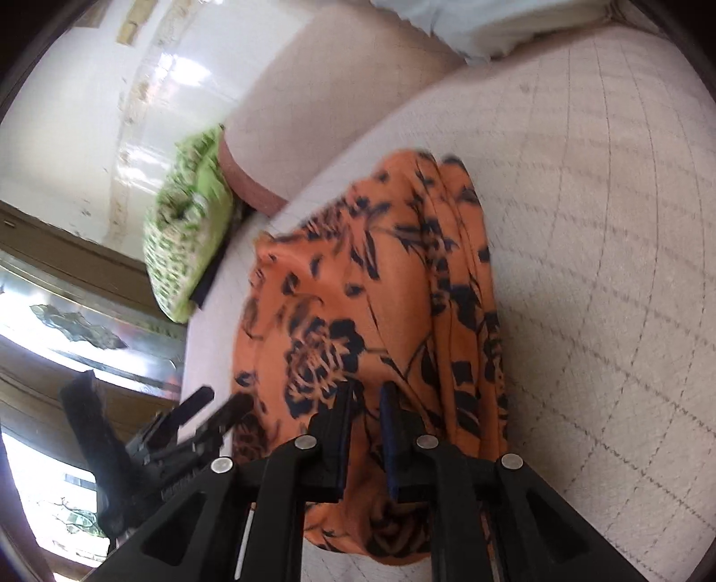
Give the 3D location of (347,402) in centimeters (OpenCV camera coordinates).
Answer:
(-0.6, 3.3, 10.2)

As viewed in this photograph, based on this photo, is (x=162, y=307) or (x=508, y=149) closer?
(x=508, y=149)

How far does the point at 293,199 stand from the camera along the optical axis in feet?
1.525

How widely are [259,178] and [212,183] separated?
115 mm

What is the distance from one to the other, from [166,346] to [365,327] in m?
1.272

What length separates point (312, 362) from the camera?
0.156 metres

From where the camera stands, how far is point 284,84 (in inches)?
12.49

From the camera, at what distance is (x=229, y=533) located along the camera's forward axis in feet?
0.146

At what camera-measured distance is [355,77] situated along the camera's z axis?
0.291 meters

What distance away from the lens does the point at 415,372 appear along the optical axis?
10.7 cm

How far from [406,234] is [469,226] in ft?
0.136

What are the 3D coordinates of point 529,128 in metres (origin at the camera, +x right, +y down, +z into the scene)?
(0.128, -0.144, 0.147)

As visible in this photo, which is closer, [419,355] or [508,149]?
[419,355]

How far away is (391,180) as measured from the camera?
150 millimetres

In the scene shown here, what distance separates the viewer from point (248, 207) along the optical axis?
22.90 inches

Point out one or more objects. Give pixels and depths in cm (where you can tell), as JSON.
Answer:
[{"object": "glass door", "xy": [67, 323]}, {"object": "garment", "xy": [358, 287], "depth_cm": 13.6}]

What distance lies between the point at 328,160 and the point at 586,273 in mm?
430

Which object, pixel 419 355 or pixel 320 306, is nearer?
pixel 419 355
